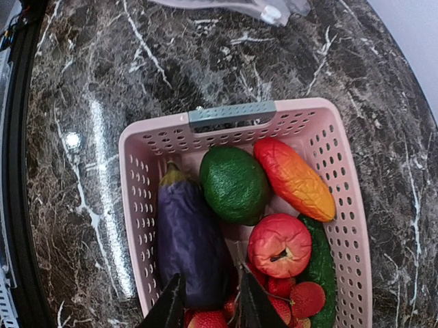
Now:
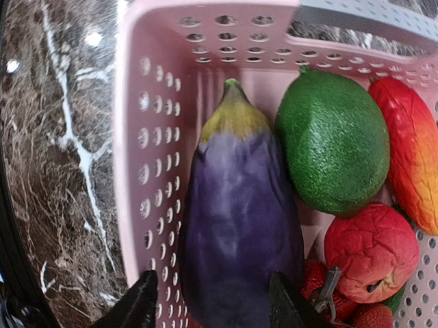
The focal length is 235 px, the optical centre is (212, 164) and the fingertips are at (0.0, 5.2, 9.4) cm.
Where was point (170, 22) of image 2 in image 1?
[139, 138]
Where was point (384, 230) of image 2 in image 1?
[270, 222]
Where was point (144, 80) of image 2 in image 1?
[131, 165]
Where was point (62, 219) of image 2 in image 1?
[78, 263]
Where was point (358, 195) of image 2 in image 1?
[244, 203]
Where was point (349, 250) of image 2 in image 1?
[253, 239]
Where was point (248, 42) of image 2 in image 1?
[176, 140]
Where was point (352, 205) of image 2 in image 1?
[244, 210]
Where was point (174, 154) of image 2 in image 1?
[149, 205]
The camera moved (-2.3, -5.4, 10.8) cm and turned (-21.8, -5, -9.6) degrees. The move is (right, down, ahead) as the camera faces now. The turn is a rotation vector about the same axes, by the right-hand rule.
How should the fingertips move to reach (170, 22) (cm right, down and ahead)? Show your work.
Same point in image 1: (139, 138)
Lens distortion: too large to triangulate
Estimated depth ≈ 7.9 cm
Right of the camera ≈ -1.7 cm
Down from the camera ≈ -5.5 cm
From the fingertips = (right, down, depth) - fingertips = (-1.7, -5.5, 7.9) - (0.0, 5.2, 9.4) = (-1.7, -10.7, -1.5) cm
Between the fingers? no
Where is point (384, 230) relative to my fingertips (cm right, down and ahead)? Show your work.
Same point in image 1: (270, 222)
Lens distortion: too large to triangulate
Estimated depth ≈ 10.2 cm
Right of the camera ≈ 9.5 cm
Down from the camera ≈ 3.7 cm
From the fingertips = (right, down, depth) - fingertips = (9.5, 3.7, 10.2) - (0.0, 5.2, 9.4) = (9.5, -1.5, 0.8) cm
Between the fingers? no
